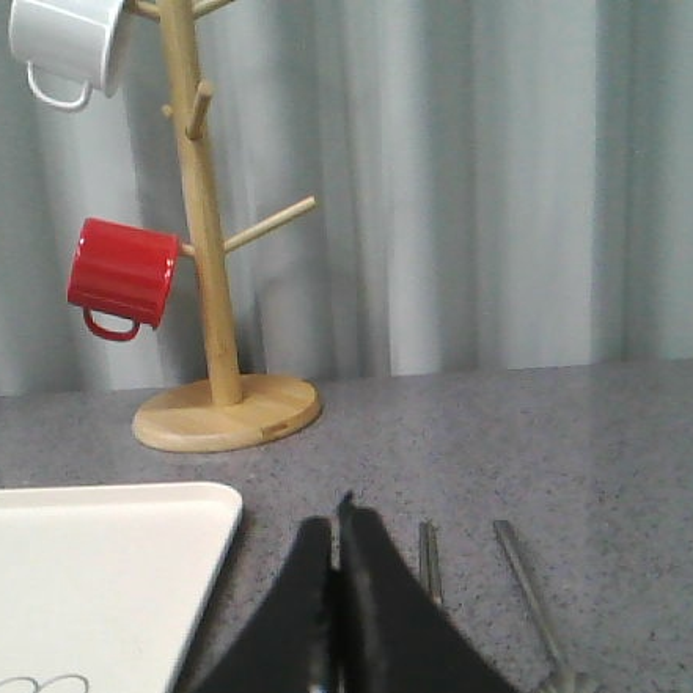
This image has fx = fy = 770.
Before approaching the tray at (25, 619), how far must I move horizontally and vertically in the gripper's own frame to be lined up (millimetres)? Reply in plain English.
Aligning the claw with the tray at (25, 619) in the tool frame takes 149 millimeters left and 177 millimeters down.

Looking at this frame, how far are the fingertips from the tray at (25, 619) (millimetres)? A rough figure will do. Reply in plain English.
Measured at the fingertips, my distance to the tray at (25, 619) is 311 millimeters.

